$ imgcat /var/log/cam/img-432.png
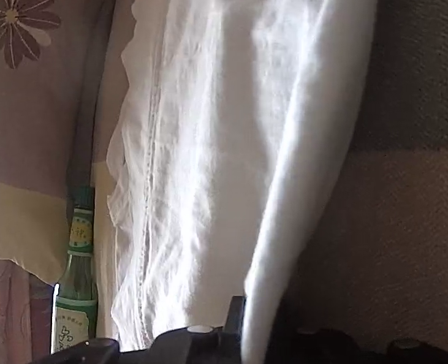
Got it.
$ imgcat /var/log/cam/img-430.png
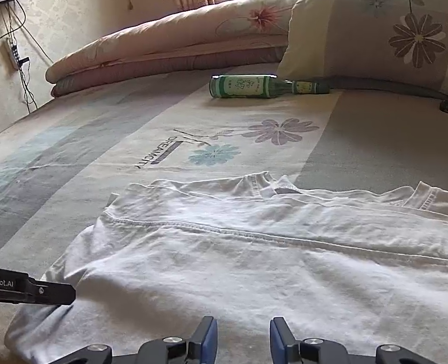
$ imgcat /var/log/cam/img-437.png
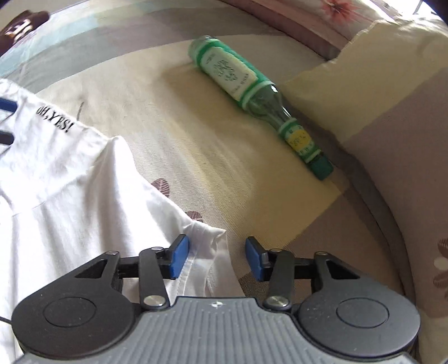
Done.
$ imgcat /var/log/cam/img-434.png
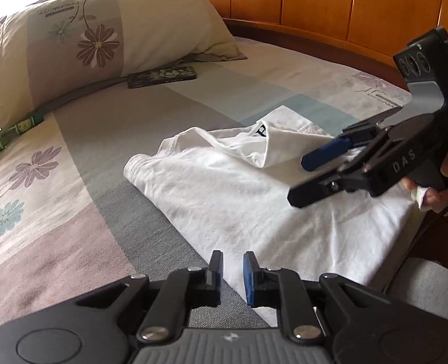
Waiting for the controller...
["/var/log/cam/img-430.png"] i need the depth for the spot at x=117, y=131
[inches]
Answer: 26.8 in
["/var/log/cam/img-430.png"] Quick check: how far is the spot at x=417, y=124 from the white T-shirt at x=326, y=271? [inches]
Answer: 13.8 in
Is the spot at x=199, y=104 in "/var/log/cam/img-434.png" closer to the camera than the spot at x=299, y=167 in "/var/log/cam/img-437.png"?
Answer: no
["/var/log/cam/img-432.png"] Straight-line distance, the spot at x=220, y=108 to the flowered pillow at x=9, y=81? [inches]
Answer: 14.3 in
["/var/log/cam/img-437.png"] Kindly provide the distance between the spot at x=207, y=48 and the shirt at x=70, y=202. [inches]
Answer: 9.0 in
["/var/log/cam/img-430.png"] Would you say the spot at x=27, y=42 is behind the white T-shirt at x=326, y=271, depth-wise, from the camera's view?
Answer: yes
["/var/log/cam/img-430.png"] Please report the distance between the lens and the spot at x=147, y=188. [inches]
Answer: 16.1 in
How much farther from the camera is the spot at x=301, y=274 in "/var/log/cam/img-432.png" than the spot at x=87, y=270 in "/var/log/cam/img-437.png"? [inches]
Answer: 2.6 in
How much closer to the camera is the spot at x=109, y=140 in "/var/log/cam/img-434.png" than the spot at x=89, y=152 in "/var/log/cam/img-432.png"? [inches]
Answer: 4.0 in
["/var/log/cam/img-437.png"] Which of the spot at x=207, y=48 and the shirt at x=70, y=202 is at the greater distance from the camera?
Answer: the spot at x=207, y=48
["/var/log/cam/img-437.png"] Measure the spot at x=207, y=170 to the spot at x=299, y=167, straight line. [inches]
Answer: 3.5 in
